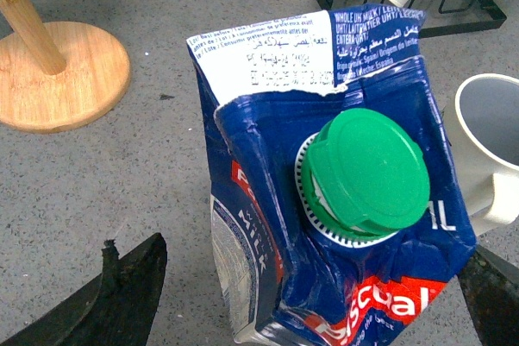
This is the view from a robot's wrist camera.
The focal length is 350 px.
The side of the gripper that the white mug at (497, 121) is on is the right.
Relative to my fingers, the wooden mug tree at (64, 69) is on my left.
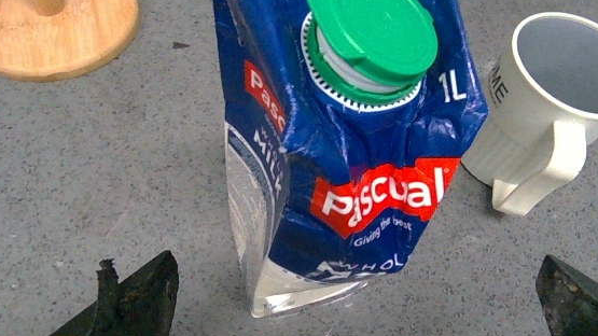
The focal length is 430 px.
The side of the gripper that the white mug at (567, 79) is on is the right.
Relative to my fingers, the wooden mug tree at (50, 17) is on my left.
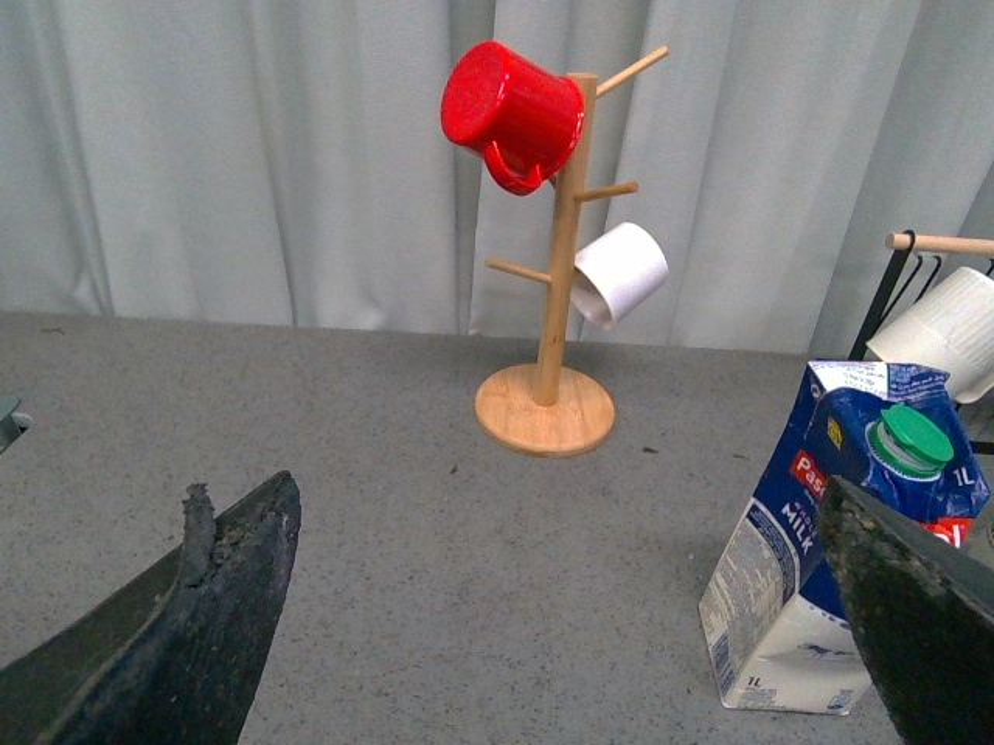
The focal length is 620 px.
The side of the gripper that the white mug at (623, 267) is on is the right.
